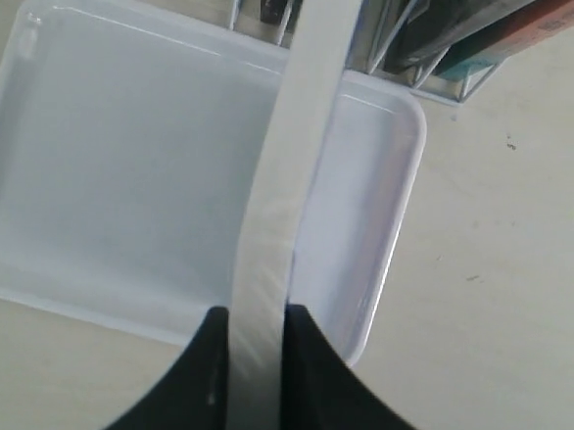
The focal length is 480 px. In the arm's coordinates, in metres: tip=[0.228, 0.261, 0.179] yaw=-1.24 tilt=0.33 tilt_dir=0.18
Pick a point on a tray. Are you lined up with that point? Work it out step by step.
Tray: pixel (100, 208)
Where the gripper would land: (257, 341)
Gap right in the image ≈ -0.084 m
Gap up in the image ≈ 0.028 m
Image right, in the arm's axes = (cos(yaw), sin(yaw)) = (cos(-1.24), sin(-1.24)) = (0.325, -0.946)
Image up, in the arm's axes = (-sin(yaw), cos(yaw)) = (0.946, 0.325)
Move = gap right × image right + gap up × image up = -0.084 × (0.325, -0.946) + 0.028 × (0.946, 0.325) = (-0.001, 0.089) m
Goal = tip + move = (0.228, 0.261) + (-0.001, 0.089) = (0.227, 0.350) m
Distance to move = √((-0.001)² + 0.089²) = 0.089 m
Lined up (within 0.02 m)? 0.089 ≥ 0.02, so no
